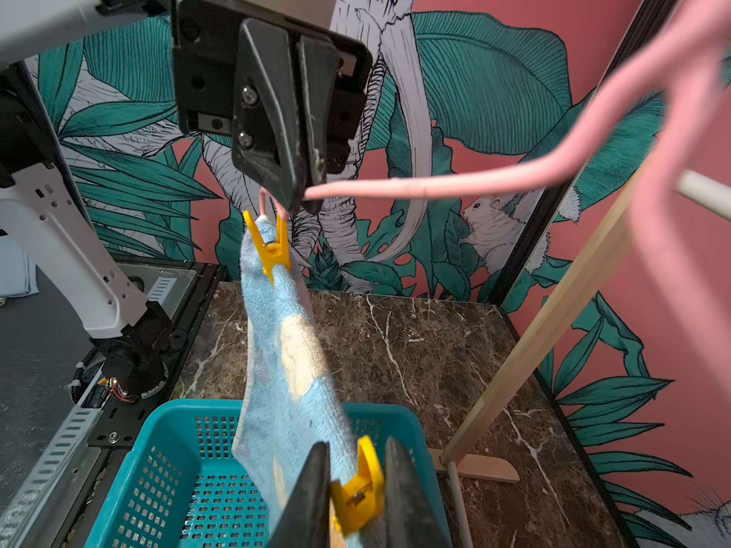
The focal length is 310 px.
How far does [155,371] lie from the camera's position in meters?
0.459

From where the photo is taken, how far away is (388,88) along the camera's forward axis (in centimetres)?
55.1

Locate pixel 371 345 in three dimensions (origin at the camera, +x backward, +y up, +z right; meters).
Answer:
(-0.639, -0.141, 0.012)

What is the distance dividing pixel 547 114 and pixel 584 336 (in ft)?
1.306

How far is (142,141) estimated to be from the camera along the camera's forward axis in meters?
0.570

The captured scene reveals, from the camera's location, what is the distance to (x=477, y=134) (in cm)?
61.1

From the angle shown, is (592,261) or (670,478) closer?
(592,261)

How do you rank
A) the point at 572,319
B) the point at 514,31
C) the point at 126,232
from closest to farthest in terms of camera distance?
the point at 572,319
the point at 514,31
the point at 126,232

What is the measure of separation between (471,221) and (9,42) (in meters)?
0.714

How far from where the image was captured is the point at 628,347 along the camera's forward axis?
51.8cm

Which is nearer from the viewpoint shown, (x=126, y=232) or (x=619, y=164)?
(x=619, y=164)

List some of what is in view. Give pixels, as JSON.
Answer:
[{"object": "pink hanger", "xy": [439, 191]}]

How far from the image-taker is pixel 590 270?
258 mm

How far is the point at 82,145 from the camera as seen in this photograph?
1.856 ft

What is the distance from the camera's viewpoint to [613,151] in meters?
0.581

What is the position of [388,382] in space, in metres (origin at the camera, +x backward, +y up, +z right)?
(-0.580, -0.193, 0.042)

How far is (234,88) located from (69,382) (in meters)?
0.572

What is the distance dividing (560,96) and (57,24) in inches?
27.55
